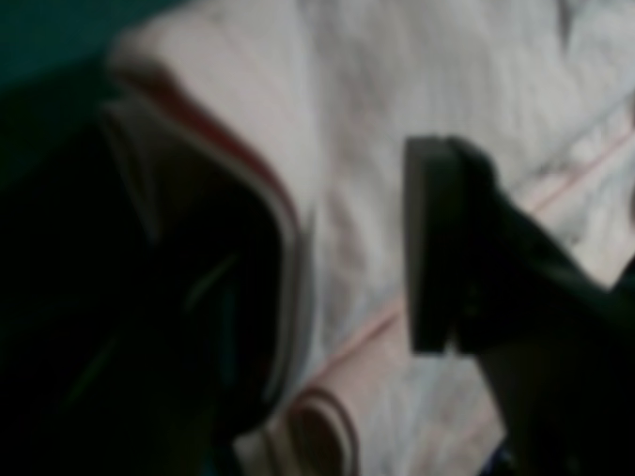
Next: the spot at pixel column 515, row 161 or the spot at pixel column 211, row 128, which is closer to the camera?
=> the spot at pixel column 211, row 128
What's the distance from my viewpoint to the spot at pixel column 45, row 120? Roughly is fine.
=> 10 centimetres
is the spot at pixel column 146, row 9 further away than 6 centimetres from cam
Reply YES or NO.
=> YES
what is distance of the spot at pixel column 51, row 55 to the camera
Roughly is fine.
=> 10 centimetres
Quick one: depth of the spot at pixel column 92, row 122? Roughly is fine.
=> 11 centimetres
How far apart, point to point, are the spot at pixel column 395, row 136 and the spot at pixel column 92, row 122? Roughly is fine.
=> 9 centimetres
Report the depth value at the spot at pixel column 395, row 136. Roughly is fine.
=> 16 centimetres
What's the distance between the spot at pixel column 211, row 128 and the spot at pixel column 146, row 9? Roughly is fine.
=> 3 centimetres
